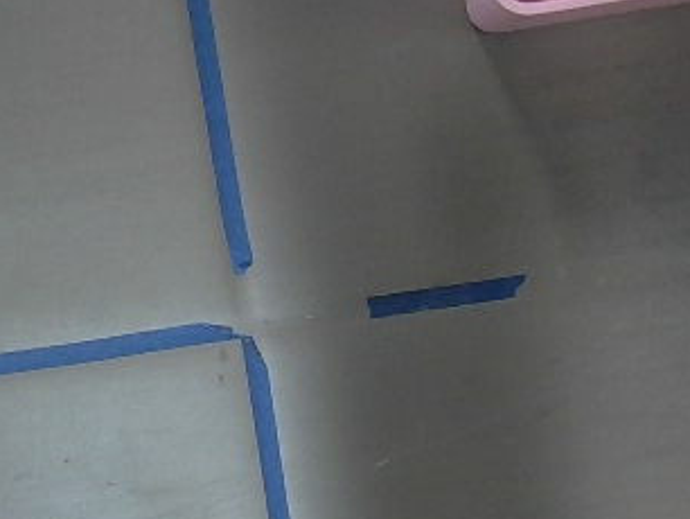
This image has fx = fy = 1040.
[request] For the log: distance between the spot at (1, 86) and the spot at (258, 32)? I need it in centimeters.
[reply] 12.0 centimeters
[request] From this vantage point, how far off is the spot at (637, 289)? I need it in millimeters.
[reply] 492 millimeters
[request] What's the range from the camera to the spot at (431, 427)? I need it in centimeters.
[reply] 49.3 centimeters
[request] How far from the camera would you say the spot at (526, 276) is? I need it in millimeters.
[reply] 490 millimeters
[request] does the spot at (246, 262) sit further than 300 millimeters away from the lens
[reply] Yes
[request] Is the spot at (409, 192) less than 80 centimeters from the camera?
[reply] Yes
